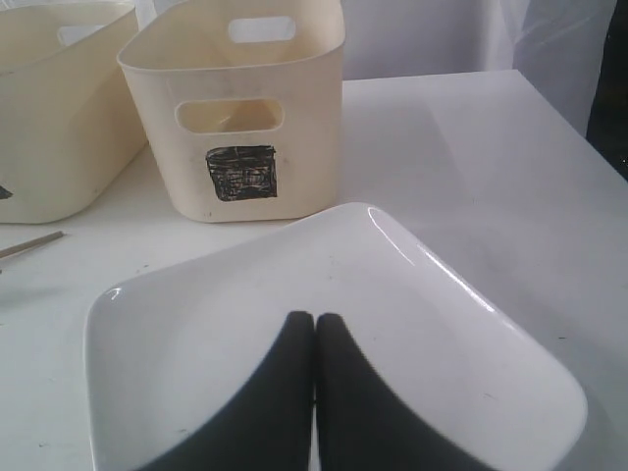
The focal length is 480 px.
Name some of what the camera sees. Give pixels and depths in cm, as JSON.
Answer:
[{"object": "large white plate", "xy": [197, 325], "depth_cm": 33.0}]

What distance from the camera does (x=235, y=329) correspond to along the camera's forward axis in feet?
1.07

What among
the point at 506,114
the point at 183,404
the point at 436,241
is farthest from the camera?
the point at 506,114

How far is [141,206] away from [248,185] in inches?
5.07

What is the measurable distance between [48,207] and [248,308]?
0.22 metres

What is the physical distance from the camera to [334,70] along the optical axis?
1.093 feet

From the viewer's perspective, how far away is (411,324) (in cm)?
32.2

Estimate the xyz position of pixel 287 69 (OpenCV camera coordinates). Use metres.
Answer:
(-0.016, -0.094, 0.311)

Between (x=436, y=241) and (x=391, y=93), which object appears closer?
(x=436, y=241)

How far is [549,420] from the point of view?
259 millimetres

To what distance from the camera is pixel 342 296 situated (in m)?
0.34

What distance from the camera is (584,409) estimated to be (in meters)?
0.26

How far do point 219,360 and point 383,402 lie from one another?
24.6 centimetres

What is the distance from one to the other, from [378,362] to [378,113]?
379 mm

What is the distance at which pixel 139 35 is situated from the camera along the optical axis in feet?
1.28

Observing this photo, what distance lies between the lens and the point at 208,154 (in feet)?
1.19

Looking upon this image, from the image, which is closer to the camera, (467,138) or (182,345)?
(182,345)

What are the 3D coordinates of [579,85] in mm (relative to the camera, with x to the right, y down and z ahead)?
(395, -192, 723)
